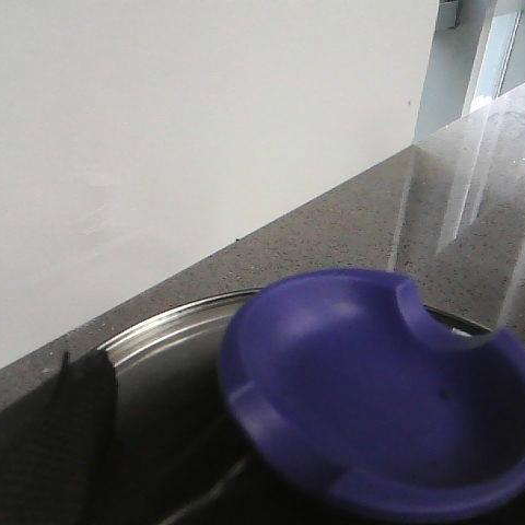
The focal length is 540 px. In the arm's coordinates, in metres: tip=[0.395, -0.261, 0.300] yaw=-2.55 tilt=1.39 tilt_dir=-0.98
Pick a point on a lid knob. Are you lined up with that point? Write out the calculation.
Lid knob: at (387, 394)
Where the gripper would land if it went straight down: (303, 393)
Error right in the picture ≈ 0.016 m
Error up in the picture ≈ -0.007 m
Picture right, in the arm's axes = (cos(yaw), sin(yaw)) = (cos(-2.55), sin(-2.55)) = (-0.830, -0.558)
Picture up, in the arm's axes = (-sin(yaw), cos(yaw)) = (0.558, -0.830)
Move = error right * picture right + error up * picture up = 0.016 * (-0.830, -0.558) + (-0.007) * (0.558, -0.830) = (-0.017, -0.003) m
Goal = tip + move = (0.395, -0.261) + (-0.017, -0.003) = (0.378, -0.264) m
Length of the move = sqrt((-0.017)^2 + (-0.003)^2) = 0.017 m
Lined up (within 0.02 m)? 0.017 < 0.02, so yes
